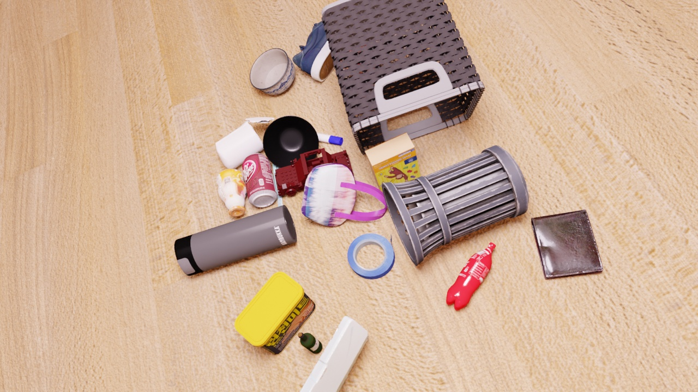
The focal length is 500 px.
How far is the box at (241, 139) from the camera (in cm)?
116.2
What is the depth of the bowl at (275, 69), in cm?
124.8
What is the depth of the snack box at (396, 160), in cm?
101.1
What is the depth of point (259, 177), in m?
1.079
